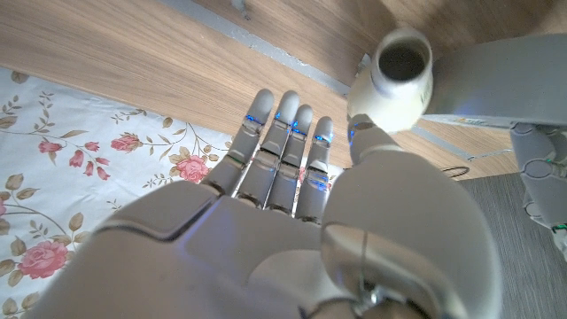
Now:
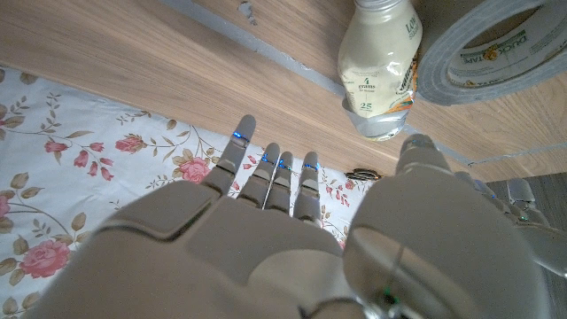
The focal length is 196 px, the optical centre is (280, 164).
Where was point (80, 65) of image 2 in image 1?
[70, 62]
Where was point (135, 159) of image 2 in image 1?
[132, 158]
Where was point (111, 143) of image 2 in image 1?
[106, 142]
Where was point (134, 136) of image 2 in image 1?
[129, 135]
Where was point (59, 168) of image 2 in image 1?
[55, 169]
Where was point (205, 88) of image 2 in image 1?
[199, 85]
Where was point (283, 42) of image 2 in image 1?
[278, 37]
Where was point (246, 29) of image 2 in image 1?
[239, 24]
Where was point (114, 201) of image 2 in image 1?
[111, 201]
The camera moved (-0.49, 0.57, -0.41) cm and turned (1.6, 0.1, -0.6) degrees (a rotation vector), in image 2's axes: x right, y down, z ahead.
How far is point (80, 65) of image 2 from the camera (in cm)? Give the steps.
In image 1: (70, 62)
Lens distortion: small, but non-square pixels can throw off triangulation
Depth ≈ 28.9 cm
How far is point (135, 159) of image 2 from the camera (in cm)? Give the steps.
In image 1: (132, 158)
Lens distortion: small
With the camera's turn undone = (132, 158) rotated by (-1.6, -0.1, 0.6) degrees = (132, 162)
Shift in x = 132 - 135 = -3 px, too small to triangulate
Depth ≈ 37.5 cm
